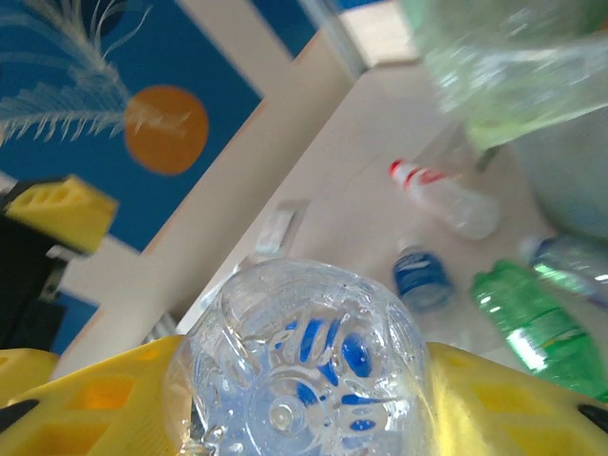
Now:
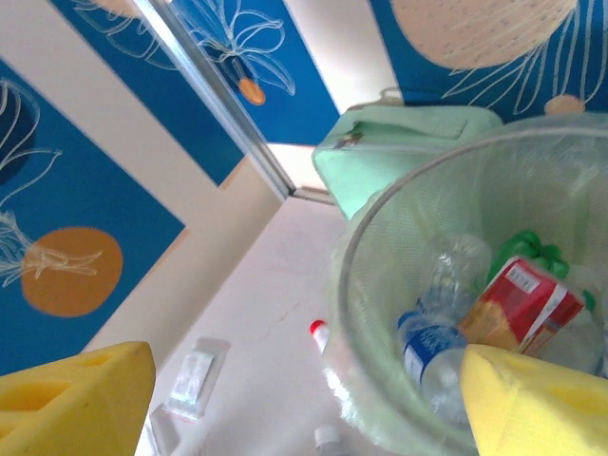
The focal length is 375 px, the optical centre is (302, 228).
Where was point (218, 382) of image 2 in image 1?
[300, 231]
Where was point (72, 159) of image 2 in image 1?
[161, 16]
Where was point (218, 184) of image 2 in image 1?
[293, 58]
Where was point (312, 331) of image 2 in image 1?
[392, 171]
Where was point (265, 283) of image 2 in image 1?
[342, 147]
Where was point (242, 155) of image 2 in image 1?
[317, 29]
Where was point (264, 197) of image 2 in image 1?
[336, 76]
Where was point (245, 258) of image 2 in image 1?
[321, 132]
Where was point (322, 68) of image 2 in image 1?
out of view
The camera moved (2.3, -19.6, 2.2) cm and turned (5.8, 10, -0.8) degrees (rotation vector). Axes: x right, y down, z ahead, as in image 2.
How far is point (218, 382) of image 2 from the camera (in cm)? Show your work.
Same point in image 1: (300, 231)
Lens distortion: small
Corrected for the turn = (300, 231) rotated by (-5.8, -10, 0.8) degrees = (233, 269)
Parallax in y = 269 - 382 = -113 px
Pixels from centre = 269 - 228 = 41 px
Depth = (focal length × move down - pixels from centre × move ahead) / parallax = (375 × (-19.6) - 41 × 2.2) / (-113) = (-7350 - 90.2) / (-113) = -7440.2 / (-113) = 65.8 cm
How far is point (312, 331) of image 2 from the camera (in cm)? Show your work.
Same point in image 1: (392, 171)
Lens distortion: small
Corrected for the turn = (392, 171) rotated by (-5.8, -10, 0.8) degrees = (325, 211)
Parallax in y = 211 - 331 = -120 px
Pixels from centre = 211 - 228 = -17 px
Depth = (focal length × move down - pixels from centre × move ahead) / parallax = (375 × (-19.6) - (-17) × 2.2) / (-120) = (-7350 - (-37.4)) / (-120) = -7312.6 / (-120) = 60.9 cm
